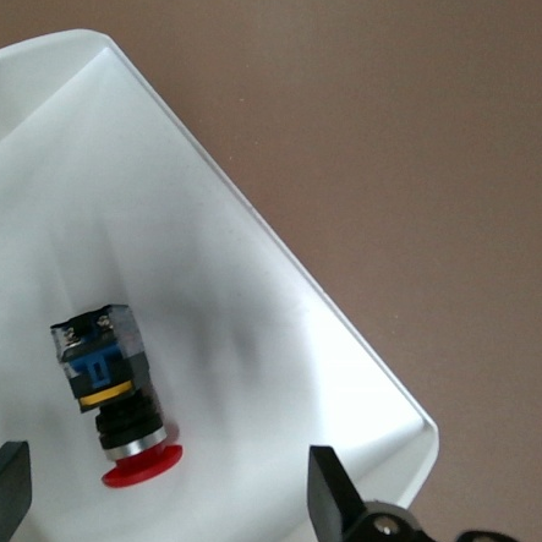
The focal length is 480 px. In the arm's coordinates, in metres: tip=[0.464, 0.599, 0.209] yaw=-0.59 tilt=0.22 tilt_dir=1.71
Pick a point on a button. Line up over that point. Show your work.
Button: at (113, 393)
Where the gripper would land: (203, 412)
Error right in the image ≈ -0.034 m
Error up in the image ≈ 0.016 m
Image right, in the arm's axes = (cos(yaw), sin(yaw)) = (cos(-0.59), sin(-0.59)) = (0.831, -0.556)
Image up, in the arm's axes = (-sin(yaw), cos(yaw)) = (0.556, 0.831)
Move = error right × image right + error up × image up = -0.034 × (0.831, -0.556) + 0.016 × (0.556, 0.831) = (-0.019, 0.032) m
Goal = tip + move = (0.464, 0.599) + (-0.019, 0.032) = (0.445, 0.631) m
Distance to move = √((-0.019)² + 0.032²) = 0.037 m
Already lined up (within 0.02 m)? 0.037 ≥ 0.02, so no
